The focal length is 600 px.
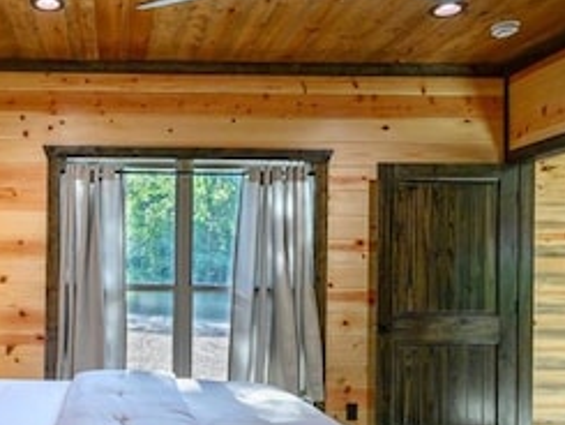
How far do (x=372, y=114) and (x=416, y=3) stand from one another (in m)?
0.98

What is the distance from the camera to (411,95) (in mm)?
4599

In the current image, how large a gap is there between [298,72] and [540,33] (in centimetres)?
135

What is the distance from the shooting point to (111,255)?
3910mm

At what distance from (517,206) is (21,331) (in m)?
3.35

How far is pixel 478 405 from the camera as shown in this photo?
436cm

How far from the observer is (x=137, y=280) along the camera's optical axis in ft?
13.5

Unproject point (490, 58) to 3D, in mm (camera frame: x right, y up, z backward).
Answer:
(1222, 955, -4629)

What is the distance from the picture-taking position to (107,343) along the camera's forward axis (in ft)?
12.5

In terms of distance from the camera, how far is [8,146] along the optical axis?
12.4 ft

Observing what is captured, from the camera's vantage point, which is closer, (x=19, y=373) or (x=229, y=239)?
(x=19, y=373)

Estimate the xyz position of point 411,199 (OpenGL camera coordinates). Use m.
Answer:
(0.76, 0.05, -4.41)

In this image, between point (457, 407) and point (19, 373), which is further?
point (457, 407)

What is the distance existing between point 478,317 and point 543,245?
82 cm

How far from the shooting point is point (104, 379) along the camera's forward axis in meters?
2.62

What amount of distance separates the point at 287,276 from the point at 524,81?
1.95 meters

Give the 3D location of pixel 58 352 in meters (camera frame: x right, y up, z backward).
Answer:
(-1.47, -0.92, -3.70)

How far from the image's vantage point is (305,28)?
386cm

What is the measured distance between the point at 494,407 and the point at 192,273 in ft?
6.98

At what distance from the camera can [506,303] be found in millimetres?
4448
